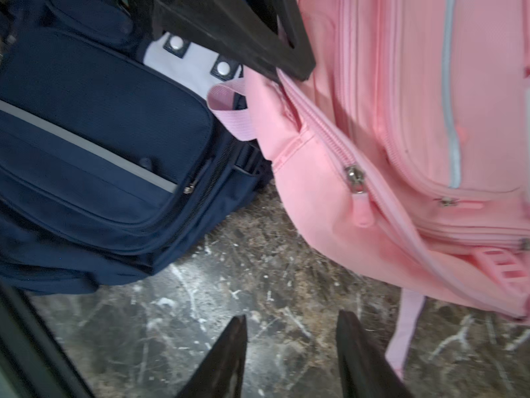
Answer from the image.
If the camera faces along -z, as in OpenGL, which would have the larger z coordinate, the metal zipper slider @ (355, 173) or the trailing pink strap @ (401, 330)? the metal zipper slider
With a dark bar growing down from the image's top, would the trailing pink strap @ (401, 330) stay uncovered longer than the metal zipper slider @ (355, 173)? yes
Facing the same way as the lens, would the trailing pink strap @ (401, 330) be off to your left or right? right
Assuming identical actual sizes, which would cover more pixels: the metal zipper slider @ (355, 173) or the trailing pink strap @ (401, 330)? the metal zipper slider
